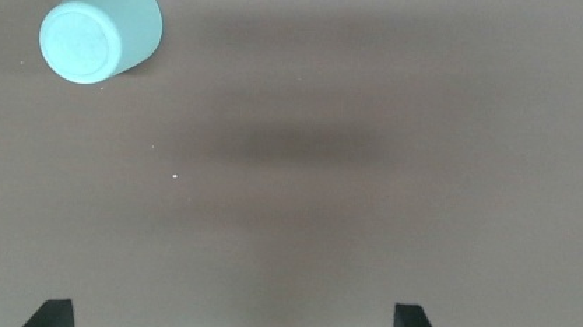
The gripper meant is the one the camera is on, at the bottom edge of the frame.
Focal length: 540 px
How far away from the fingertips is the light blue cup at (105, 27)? Close to 24.9 centimeters.
